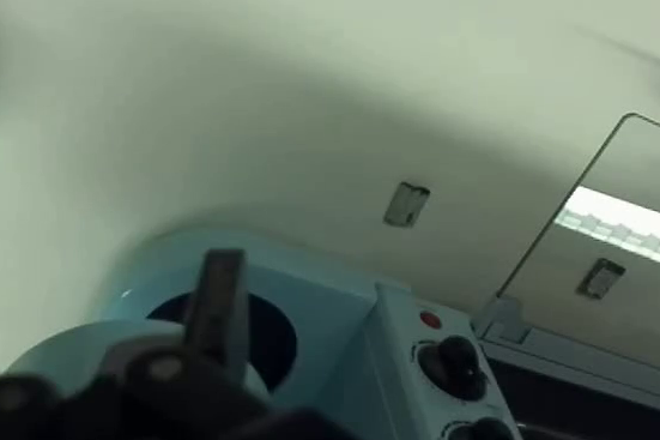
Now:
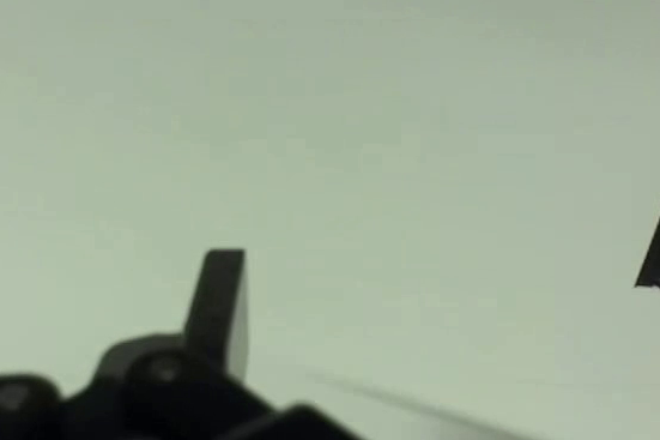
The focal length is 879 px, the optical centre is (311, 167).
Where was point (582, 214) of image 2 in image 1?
out of view
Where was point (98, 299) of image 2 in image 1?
out of view
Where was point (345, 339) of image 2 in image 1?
[610, 9]
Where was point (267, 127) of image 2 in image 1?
out of view
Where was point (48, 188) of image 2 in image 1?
out of view
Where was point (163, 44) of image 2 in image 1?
out of view
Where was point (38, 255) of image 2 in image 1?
out of view
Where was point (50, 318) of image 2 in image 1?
out of view
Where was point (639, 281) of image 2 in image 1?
out of view
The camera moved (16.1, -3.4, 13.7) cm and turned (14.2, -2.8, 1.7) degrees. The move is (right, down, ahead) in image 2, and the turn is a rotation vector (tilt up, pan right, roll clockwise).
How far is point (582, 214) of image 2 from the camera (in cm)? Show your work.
In image 1: out of view, so can't triangulate
Estimated depth ≈ 30.4 cm
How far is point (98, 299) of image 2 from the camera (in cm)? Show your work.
In image 1: out of view, so can't triangulate
Estimated depth ≈ 29.5 cm
